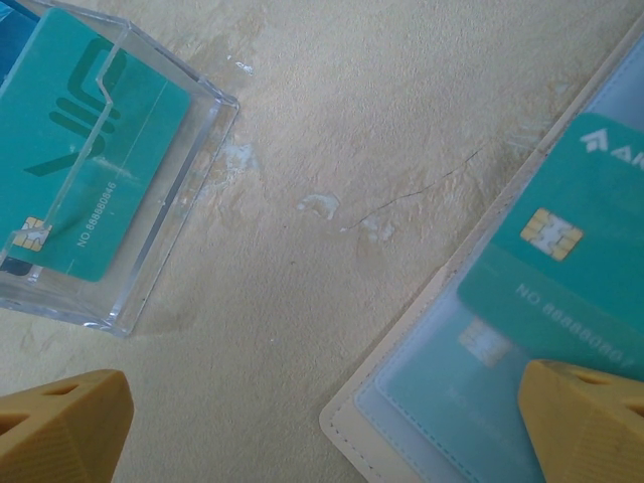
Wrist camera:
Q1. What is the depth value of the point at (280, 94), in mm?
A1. about 159 mm

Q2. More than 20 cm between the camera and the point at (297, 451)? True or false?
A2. false

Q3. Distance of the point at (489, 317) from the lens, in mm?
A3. about 103 mm

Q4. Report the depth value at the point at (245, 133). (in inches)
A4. about 6.3 in

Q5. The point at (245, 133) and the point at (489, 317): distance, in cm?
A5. about 11.4 cm

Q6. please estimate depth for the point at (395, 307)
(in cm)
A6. about 11.9 cm

